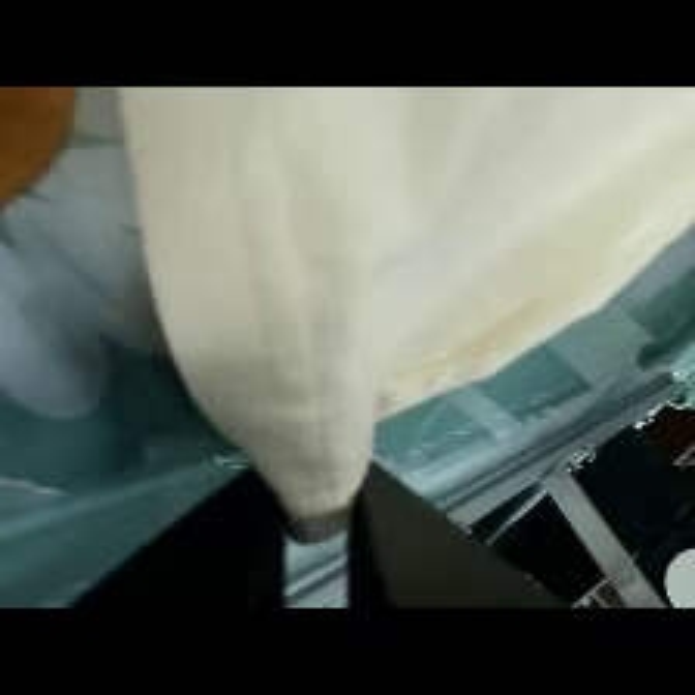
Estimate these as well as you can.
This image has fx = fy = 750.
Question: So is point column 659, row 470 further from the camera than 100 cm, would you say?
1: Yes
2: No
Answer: 2

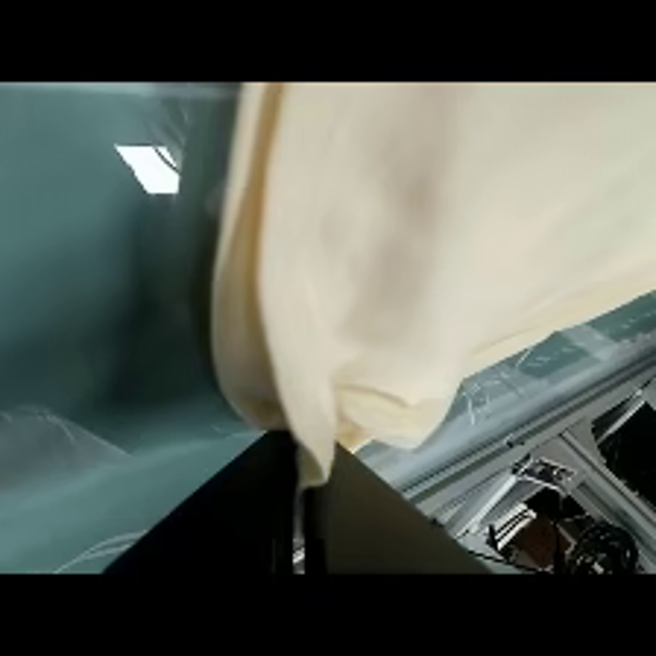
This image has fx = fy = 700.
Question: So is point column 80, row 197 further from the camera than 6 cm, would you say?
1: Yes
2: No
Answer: 1

